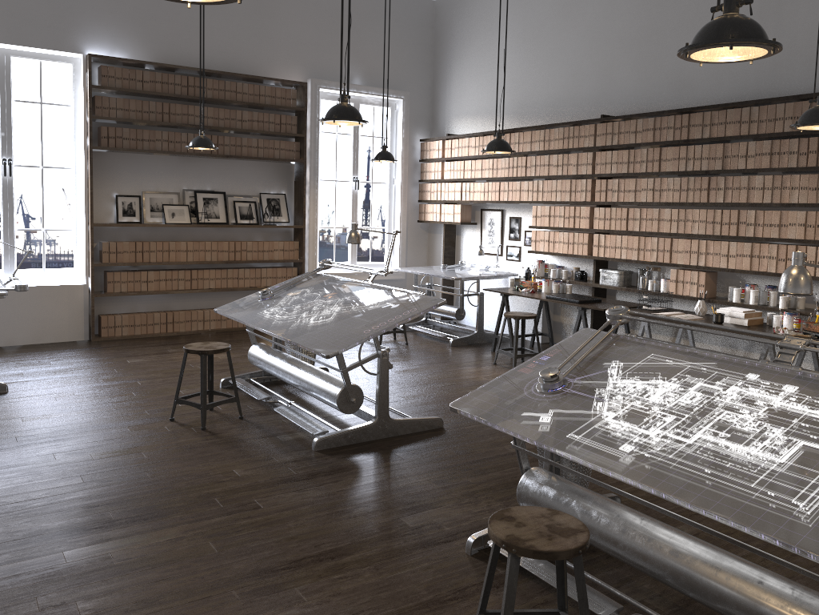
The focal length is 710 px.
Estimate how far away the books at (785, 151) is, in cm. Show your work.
Opposite edges: (787, 138), (782, 167)
Real span ≈ 23.0 cm
Span in the image = √((787 - 782)² + (167 - 138)²) = 29 px
Distance from the camera = focal length × real span / span in the image = 710 × 23.0 / 29 = 563.1 cm
